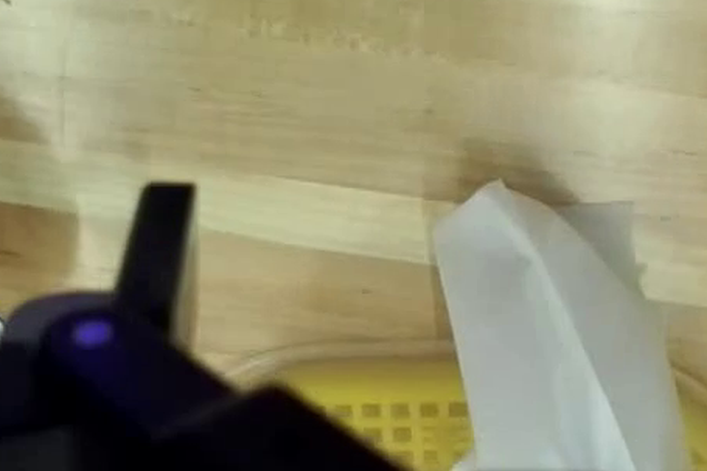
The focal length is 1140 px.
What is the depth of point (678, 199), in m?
0.41
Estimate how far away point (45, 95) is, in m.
0.42
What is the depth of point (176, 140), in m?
0.42
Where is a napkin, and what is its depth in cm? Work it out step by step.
Location: (549, 333)
Edges: (453, 337), (666, 326)
Apparent size = √((666 - 453)² + (337 - 326)²) = 213 px
True size ≈ 7.5 cm
Distance = focal length · true size / apparent size = 1140 · 7.5 / 213 = 40.1 cm
